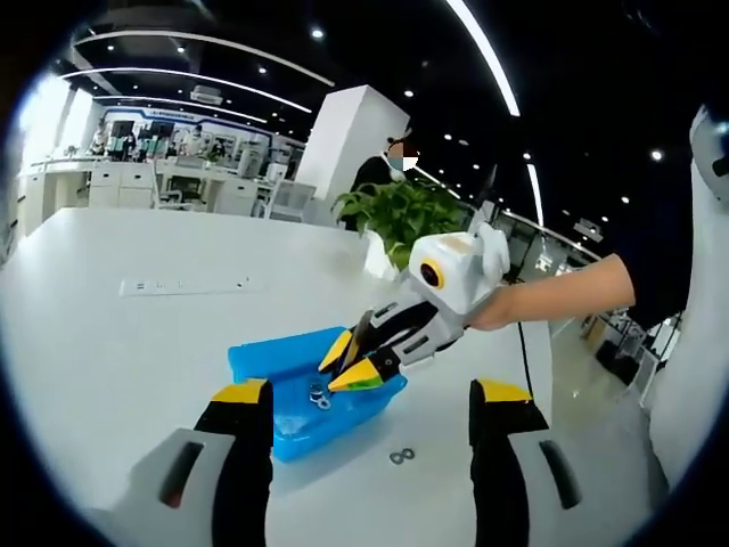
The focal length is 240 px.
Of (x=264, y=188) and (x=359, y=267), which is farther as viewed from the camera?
(x=264, y=188)

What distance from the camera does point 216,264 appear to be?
44.5 cm

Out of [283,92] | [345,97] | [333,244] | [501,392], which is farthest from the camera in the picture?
[283,92]

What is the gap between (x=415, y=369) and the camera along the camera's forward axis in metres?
0.367

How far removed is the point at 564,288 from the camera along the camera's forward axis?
20.4 cm

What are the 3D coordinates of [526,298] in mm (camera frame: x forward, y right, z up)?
(222, 173, -26)

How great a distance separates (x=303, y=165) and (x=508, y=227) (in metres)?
4.842

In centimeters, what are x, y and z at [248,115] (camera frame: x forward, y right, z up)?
(434.6, -291.1, 383.7)

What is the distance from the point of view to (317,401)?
9.42 inches

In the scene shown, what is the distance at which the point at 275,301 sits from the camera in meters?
0.411

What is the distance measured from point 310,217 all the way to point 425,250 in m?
3.020

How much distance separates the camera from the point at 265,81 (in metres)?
3.149

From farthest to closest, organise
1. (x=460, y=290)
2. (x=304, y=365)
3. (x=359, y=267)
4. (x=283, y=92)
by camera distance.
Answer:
(x=283, y=92) > (x=359, y=267) > (x=304, y=365) > (x=460, y=290)

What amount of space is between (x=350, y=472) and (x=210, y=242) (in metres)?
0.613

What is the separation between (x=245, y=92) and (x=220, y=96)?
0.874 meters

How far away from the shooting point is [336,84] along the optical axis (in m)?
3.050

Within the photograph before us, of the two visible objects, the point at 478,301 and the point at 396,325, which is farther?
the point at 396,325

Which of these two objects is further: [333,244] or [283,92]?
[283,92]

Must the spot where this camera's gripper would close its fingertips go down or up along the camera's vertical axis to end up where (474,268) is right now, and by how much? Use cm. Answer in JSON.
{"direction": "up", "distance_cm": 6.3}

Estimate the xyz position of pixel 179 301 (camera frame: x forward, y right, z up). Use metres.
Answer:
(0.290, -0.299, -0.043)

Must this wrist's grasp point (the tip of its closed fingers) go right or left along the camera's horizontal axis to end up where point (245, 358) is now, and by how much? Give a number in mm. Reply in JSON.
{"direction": "left", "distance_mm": 134}

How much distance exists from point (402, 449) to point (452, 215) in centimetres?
60.5

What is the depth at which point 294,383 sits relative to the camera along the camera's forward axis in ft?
0.838

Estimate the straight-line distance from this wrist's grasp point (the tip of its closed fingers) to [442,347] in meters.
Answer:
0.105

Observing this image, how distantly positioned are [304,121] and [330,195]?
9.942 ft

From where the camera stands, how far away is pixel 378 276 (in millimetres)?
759

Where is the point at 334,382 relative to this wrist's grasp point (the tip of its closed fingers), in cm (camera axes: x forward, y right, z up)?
(8.0, -3.4, -3.6)
